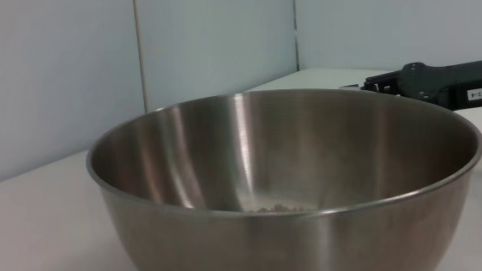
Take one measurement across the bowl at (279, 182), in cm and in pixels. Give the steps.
Actual size ≈ 17.0 cm
Edges: (98, 183), (468, 183)
Size in the image = 468 - 98 = 370 px
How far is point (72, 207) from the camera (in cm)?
45.3
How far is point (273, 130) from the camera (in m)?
0.408
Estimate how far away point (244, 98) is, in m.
0.414
